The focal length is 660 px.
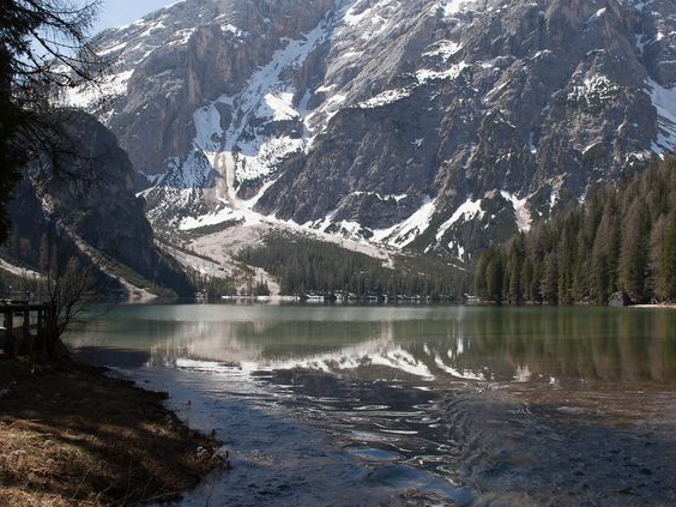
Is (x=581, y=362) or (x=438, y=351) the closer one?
(x=581, y=362)

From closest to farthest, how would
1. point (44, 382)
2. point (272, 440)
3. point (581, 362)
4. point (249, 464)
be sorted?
point (249, 464), point (272, 440), point (44, 382), point (581, 362)

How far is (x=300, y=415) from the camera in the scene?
60.8ft

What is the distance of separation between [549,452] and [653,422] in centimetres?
445

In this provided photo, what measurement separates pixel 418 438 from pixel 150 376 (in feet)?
53.8

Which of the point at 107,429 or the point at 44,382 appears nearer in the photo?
the point at 107,429

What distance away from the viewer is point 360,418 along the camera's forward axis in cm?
1798

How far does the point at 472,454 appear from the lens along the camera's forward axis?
13444mm

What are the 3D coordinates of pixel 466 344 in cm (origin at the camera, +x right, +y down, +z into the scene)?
(877, 613, 4417)

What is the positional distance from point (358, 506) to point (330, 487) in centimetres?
112

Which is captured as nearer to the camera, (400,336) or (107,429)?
(107,429)

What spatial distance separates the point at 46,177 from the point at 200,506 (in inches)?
369

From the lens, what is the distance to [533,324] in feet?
215

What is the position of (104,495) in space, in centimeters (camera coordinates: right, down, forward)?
(-319, 333, 943)

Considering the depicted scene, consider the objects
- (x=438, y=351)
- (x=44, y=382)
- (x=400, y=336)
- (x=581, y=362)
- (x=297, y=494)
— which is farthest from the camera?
(x=400, y=336)

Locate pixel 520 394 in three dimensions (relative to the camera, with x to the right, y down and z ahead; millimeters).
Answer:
(6021, 4628, 21360)

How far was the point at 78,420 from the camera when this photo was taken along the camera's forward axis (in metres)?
13.0

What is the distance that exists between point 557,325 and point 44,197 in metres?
53.6

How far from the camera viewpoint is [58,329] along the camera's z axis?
2556 cm

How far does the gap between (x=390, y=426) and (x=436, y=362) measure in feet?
56.0

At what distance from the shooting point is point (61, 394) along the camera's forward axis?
16.0 metres

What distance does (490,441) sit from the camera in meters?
14.6

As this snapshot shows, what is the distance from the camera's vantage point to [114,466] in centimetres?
1046
